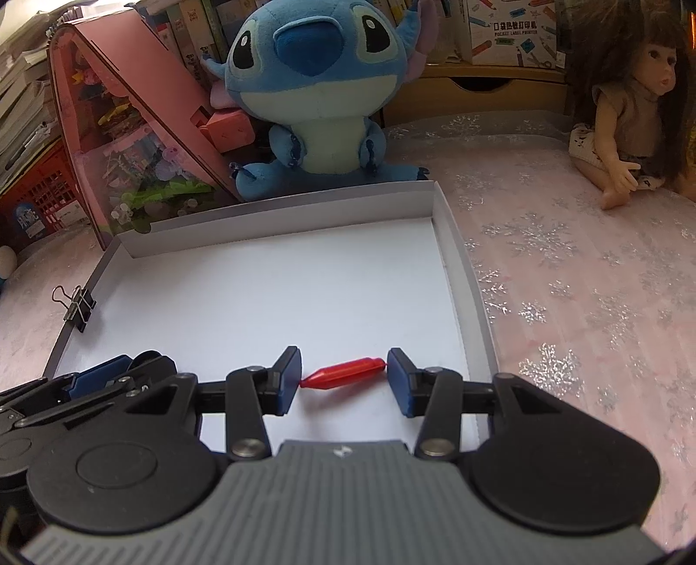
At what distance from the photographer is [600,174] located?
9.15 inches

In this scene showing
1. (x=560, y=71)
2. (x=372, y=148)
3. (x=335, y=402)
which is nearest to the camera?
(x=335, y=402)

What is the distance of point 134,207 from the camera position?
0.891 feet

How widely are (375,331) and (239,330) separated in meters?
0.090

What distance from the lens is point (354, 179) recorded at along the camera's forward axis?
0.254 metres

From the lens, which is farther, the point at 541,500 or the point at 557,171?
the point at 557,171

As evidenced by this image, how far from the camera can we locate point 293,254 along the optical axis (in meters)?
0.245

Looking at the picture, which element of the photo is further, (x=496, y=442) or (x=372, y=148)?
(x=372, y=148)

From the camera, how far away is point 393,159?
30.7 cm

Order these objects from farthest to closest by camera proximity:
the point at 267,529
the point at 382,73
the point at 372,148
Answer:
1. the point at 372,148
2. the point at 382,73
3. the point at 267,529

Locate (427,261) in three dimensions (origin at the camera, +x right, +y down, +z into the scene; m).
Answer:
(0.057, -0.010, 0.217)

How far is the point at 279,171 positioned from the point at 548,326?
227 mm

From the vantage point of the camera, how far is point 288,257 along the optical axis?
0.244 metres

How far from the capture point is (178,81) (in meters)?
0.238

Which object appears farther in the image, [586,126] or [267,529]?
[586,126]

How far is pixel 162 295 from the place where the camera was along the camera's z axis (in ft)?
0.793

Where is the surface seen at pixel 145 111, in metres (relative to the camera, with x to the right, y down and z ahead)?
(-0.158, -0.132, 0.199)

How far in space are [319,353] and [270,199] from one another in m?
0.126

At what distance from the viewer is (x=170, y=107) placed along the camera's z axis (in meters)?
0.225

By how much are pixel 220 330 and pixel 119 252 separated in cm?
16.4

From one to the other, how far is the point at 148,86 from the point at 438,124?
0.951 feet

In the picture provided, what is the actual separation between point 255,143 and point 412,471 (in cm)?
28.8

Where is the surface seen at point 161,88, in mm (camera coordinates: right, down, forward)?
(-160, -166, 217)
